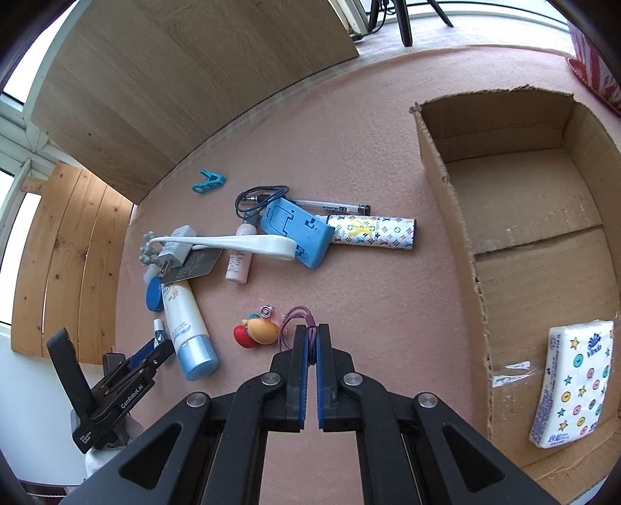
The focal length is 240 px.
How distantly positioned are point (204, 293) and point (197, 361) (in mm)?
80

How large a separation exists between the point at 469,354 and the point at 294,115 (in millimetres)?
309

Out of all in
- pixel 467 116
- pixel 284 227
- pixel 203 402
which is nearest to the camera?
pixel 203 402

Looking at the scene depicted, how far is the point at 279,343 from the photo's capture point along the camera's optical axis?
0.185 metres

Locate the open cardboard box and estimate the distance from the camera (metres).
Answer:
[439, 163], 0.097 metres

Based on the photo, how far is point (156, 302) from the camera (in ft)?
0.888

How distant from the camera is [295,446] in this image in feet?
0.517

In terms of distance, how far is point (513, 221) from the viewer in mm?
121

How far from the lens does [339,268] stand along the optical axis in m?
0.181

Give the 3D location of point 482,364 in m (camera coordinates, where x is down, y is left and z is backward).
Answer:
(0.041, -0.074, -0.079)

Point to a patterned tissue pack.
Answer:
(571, 385)

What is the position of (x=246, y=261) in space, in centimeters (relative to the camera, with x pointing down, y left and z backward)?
(-0.8, 5.9, -21.1)

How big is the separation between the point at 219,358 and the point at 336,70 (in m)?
0.397

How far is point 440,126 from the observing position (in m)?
0.124

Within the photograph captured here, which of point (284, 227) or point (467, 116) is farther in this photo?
point (284, 227)

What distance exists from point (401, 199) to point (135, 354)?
34.3 centimetres

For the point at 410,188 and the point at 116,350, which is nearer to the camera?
the point at 410,188

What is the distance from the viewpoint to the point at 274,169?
24.2cm

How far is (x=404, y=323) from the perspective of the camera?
150 millimetres
